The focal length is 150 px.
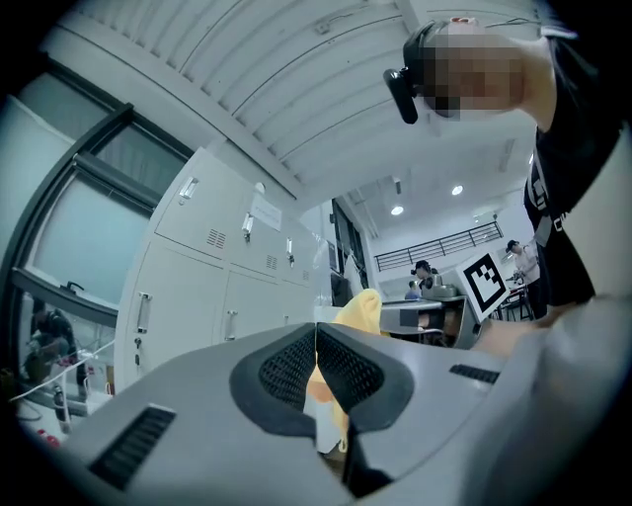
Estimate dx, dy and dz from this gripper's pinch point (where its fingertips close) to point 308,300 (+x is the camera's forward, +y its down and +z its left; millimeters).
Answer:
(805, 270, 49)

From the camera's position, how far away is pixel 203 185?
1.637 feet

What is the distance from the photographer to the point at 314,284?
3.382ft

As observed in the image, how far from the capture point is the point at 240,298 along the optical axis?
0.54m

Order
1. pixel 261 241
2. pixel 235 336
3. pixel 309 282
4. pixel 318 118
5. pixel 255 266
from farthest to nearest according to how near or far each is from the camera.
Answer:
pixel 318 118 > pixel 309 282 > pixel 261 241 > pixel 255 266 > pixel 235 336

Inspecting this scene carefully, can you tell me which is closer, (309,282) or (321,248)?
(309,282)

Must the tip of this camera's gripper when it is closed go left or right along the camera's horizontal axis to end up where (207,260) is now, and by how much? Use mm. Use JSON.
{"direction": "left", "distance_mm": 388}

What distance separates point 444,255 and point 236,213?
24.414 feet

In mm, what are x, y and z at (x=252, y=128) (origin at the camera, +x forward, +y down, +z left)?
(1247, -1270, 657)

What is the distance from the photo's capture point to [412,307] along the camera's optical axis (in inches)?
5.54

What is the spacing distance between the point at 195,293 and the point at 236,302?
16.1cm

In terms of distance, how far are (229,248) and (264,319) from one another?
337mm

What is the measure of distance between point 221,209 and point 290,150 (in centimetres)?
137.7

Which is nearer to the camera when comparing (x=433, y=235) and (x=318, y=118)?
(x=318, y=118)

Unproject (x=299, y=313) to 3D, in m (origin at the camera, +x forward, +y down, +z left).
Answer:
(0.810, 0.364, 0.087)

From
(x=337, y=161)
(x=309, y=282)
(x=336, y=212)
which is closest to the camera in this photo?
(x=309, y=282)

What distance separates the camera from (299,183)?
1.94 meters

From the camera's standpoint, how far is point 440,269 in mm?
5113

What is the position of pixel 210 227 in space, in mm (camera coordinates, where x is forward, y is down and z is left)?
(500, -84, 397)

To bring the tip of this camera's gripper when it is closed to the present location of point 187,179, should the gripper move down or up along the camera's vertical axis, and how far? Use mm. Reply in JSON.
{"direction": "up", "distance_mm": 323}

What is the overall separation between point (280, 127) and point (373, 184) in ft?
13.83

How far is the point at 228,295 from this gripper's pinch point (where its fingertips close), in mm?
522

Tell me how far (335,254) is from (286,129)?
2.01 m

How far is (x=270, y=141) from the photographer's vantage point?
4.643 ft

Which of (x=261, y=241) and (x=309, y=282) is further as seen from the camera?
(x=309, y=282)

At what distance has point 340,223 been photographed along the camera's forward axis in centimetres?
462.3

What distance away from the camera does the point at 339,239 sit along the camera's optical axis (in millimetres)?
3887
